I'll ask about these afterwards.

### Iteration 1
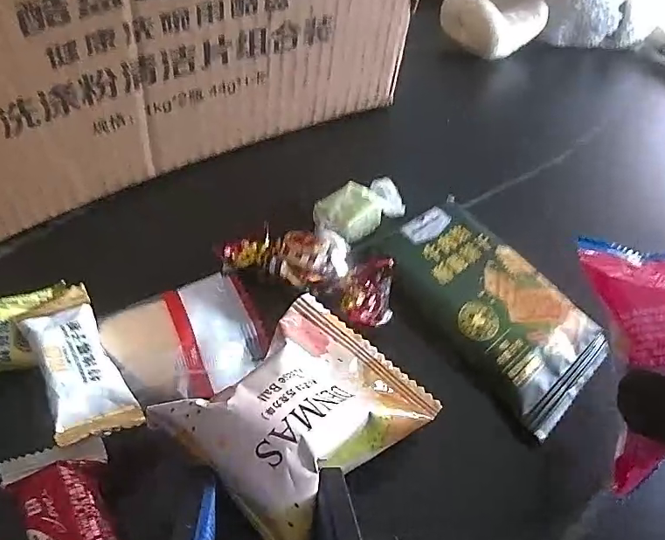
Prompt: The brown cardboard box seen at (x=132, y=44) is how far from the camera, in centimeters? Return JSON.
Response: {"value_cm": 16.5}


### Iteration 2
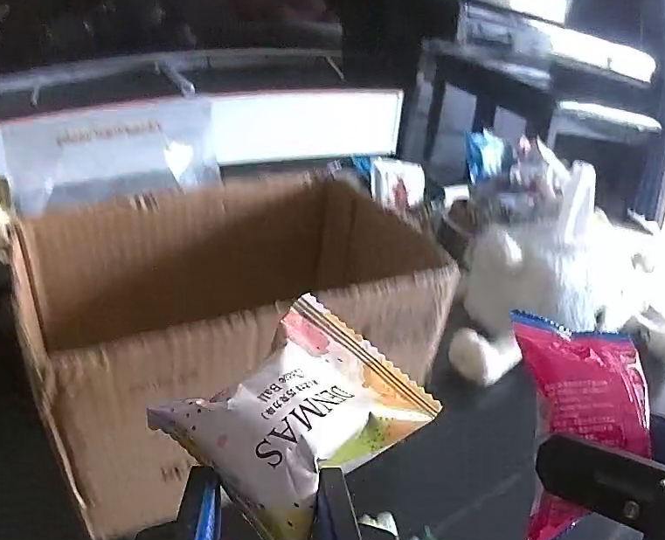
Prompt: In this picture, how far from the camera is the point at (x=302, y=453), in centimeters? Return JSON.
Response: {"value_cm": 10.7}

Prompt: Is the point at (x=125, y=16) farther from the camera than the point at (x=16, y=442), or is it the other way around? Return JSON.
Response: {"value": "point at (x=125, y=16)"}


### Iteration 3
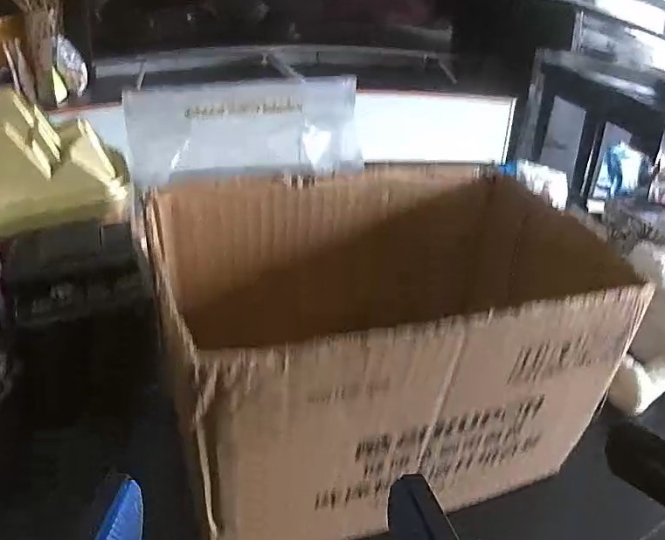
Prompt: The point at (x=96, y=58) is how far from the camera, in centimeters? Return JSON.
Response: {"value_cm": 138.8}


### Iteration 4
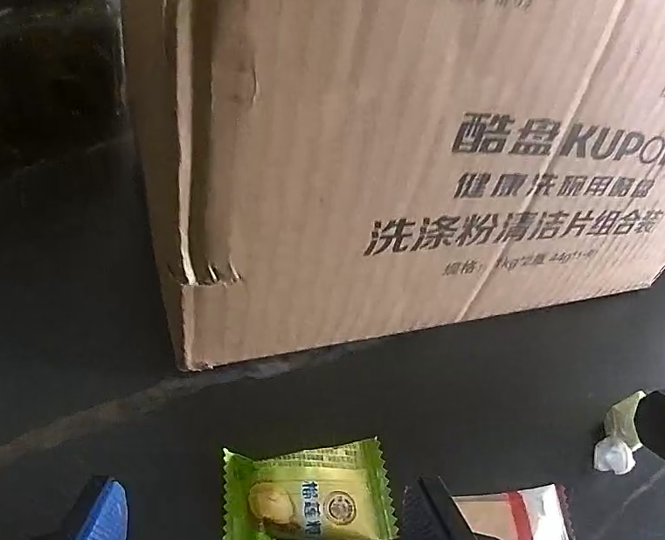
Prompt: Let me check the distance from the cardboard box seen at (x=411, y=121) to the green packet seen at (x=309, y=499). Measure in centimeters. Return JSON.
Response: {"value_cm": 9.7}

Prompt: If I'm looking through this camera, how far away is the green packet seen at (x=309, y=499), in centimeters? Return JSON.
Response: {"value_cm": 13.2}

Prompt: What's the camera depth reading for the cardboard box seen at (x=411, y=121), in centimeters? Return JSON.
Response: {"value_cm": 11.8}

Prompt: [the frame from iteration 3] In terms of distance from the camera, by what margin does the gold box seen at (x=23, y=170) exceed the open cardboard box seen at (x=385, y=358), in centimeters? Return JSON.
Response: {"value_cm": 18.5}


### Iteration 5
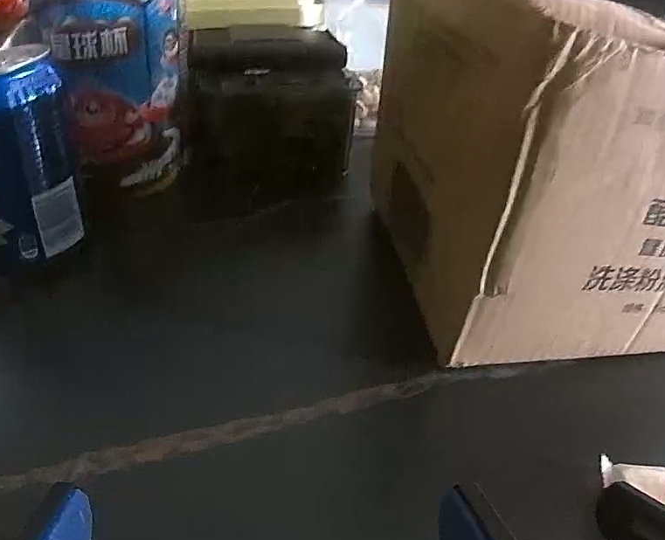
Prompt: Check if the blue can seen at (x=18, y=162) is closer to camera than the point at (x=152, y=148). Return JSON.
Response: {"value": true}

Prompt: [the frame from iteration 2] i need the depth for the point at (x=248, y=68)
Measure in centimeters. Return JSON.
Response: {"value_cm": 166.8}

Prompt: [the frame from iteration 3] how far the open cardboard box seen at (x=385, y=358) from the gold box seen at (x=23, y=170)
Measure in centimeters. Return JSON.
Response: {"value_cm": 34.2}

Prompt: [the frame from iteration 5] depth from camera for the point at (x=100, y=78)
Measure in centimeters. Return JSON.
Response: {"value_cm": 26.6}

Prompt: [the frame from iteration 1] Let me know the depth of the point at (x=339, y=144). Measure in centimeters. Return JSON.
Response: {"value_cm": 24.4}

